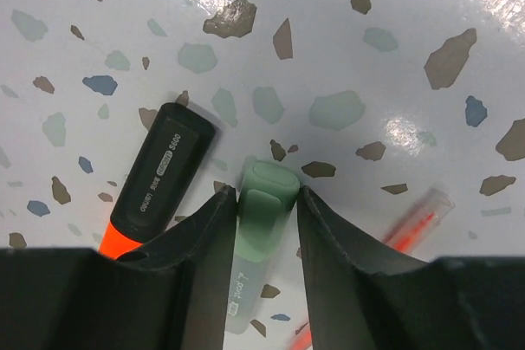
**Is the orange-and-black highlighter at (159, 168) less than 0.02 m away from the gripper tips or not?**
no

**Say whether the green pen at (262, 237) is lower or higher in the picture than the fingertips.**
lower

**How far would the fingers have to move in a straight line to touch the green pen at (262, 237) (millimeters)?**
19 mm

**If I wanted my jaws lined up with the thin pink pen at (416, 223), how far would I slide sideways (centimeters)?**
right by 6.5 cm

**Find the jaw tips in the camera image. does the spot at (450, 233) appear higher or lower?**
lower

